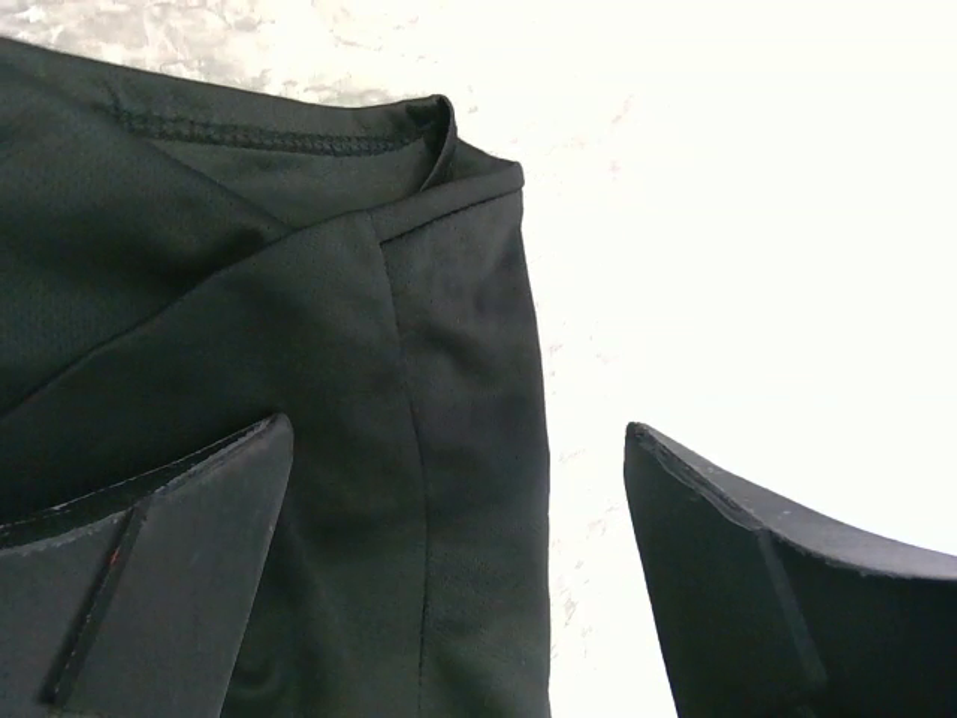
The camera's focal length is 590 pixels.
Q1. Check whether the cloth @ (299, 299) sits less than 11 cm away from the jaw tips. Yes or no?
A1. Yes.

